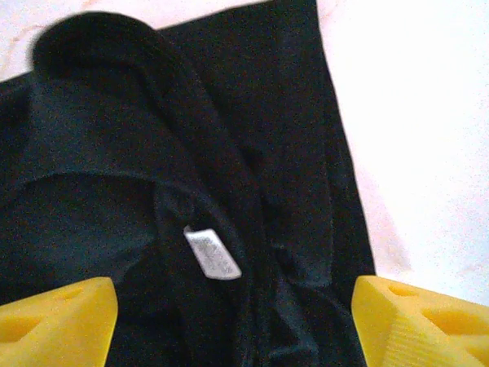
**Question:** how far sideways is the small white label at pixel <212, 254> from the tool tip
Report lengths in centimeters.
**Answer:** Close to 0.9 cm left.

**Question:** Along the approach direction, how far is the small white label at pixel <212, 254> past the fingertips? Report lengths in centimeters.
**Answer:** 4.2 cm in the pointing direction.

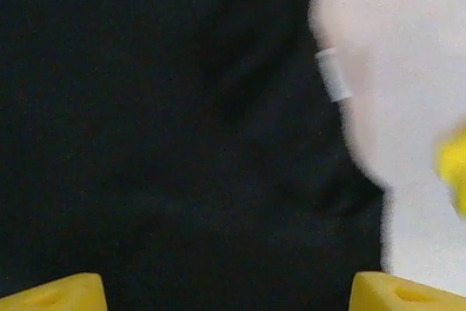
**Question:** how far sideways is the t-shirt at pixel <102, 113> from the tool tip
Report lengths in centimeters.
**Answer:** Close to 4.6 cm left.

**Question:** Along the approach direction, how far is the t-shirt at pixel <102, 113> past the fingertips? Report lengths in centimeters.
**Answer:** 8.8 cm in the pointing direction.

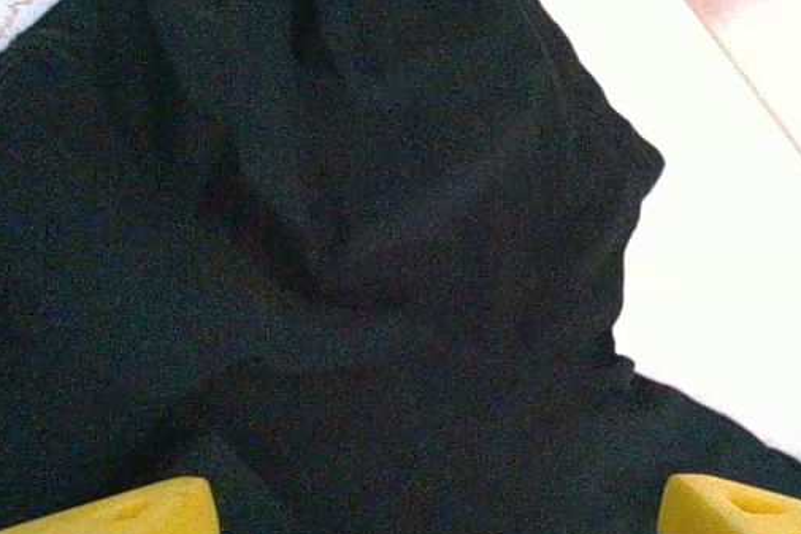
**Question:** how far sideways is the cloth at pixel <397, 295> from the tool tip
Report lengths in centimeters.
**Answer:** Close to 1.2 cm left.

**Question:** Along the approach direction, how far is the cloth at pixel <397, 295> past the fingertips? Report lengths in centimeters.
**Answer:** 10.7 cm in the pointing direction.

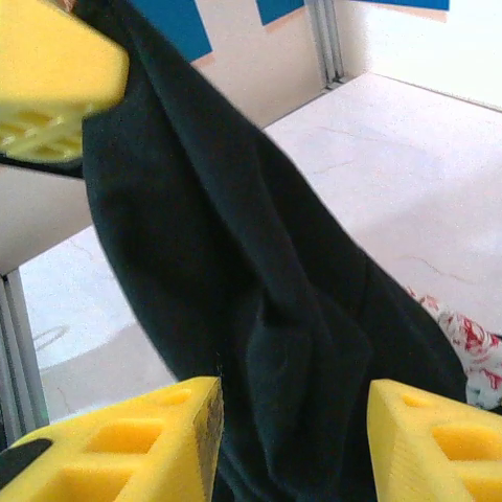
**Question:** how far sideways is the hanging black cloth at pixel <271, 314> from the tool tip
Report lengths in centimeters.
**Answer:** Close to 0.7 cm left.

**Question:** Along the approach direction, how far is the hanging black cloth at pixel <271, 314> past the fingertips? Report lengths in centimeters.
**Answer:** 3.0 cm in the pointing direction.

